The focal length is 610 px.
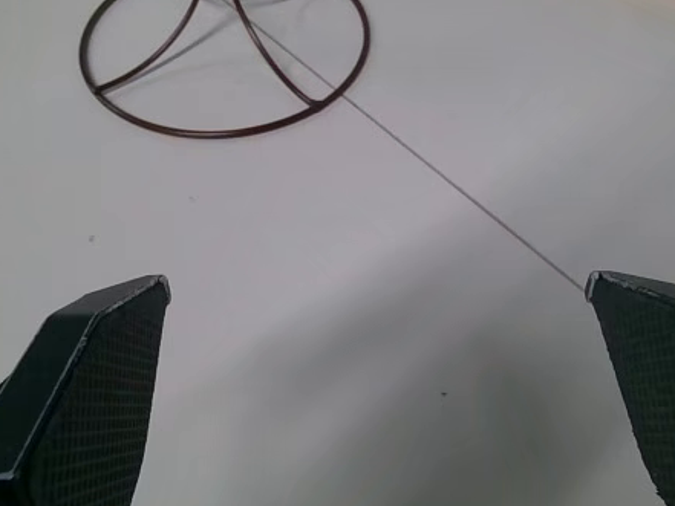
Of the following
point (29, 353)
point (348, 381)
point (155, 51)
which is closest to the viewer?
point (29, 353)

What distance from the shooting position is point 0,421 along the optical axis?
60 millimetres

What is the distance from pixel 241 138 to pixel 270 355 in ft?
0.370

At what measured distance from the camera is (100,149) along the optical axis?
0.886 feet

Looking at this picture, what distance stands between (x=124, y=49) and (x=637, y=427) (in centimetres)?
29.7

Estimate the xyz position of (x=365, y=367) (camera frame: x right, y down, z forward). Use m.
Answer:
(0.009, 0.039, 0.206)

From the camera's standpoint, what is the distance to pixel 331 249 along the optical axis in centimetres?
23.8

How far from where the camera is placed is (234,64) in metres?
0.302

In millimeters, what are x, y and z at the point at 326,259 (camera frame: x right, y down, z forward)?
(-5, 2, 235)

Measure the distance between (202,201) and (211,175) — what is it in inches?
0.59

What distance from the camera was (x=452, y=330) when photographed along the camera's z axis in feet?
0.710

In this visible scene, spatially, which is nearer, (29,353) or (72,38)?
(29,353)

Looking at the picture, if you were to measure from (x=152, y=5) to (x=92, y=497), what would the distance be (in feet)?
1.043

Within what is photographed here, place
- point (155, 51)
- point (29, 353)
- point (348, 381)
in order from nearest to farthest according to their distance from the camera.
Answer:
point (29, 353), point (348, 381), point (155, 51)

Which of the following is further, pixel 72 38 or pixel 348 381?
pixel 72 38

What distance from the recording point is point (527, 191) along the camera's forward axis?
0.256m

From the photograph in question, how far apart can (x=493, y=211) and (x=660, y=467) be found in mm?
170

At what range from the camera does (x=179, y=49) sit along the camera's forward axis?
309 mm

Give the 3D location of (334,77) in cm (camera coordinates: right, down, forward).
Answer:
(-0.2, -8.6, 29.6)

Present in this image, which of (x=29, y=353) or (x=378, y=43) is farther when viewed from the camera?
(x=378, y=43)

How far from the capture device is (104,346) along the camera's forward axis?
73 millimetres

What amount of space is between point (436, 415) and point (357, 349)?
0.113 ft

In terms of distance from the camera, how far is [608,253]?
0.238m
